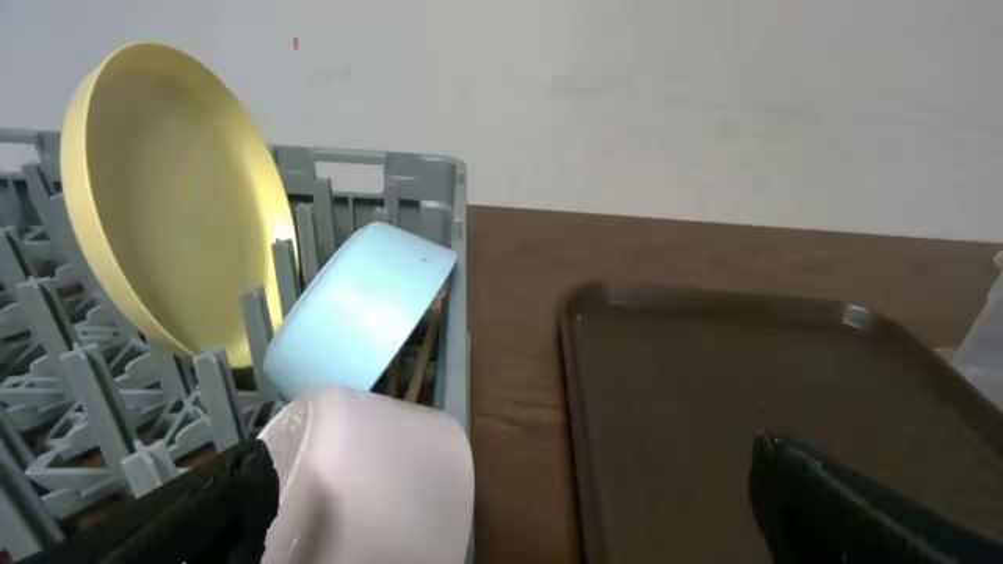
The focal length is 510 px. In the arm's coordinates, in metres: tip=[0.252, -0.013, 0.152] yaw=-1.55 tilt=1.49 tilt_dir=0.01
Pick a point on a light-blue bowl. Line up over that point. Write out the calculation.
Light-blue bowl: pixel (356, 314)
Where the gripper would land: below the picture
Offset right in the picture ≈ -0.060 m
Offset up in the picture ≈ 0.119 m
Picture right, in the arm's axes = (cos(yaw), sin(yaw)) = (cos(-1.55), sin(-1.55)) = (0.021, -1.000)
Picture up, in the arm's axes = (-sin(yaw), cos(yaw)) = (1.000, 0.021)
Move = offset right × picture right + offset up × picture up = -0.060 × (0.021, -1.000) + 0.119 × (1.000, 0.021) = (0.118, 0.062) m
New position = tip + move = (0.252, -0.013) + (0.118, 0.062) = (0.370, 0.049) m
Length of the move = √(0.118² + 0.062²) = 0.133 m
Already lined up (within 0.02 m)? 0.133 ≥ 0.02, so no
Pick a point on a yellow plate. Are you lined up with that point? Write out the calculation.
Yellow plate: pixel (173, 182)
Where the gripper would land: below the picture
Offset right in the picture ≈ -0.189 m
Offset up in the picture ≈ 0.214 m
Picture right, in the arm's axes = (cos(yaw), sin(yaw)) = (cos(-1.55), sin(-1.55)) = (0.021, -1.000)
Picture up, in the arm's axes = (-sin(yaw), cos(yaw)) = (1.000, 0.021)
Move = offset right × picture right + offset up × picture up = -0.189 × (0.021, -1.000) + 0.214 × (1.000, 0.021) = (0.210, 0.193) m
New position = tip + move = (0.252, -0.013) + (0.210, 0.193) = (0.462, 0.180) m
Length of the move = √(0.210² + 0.193²) = 0.285 m
Lined up (within 0.02 m)? 0.285 ≥ 0.02, so no
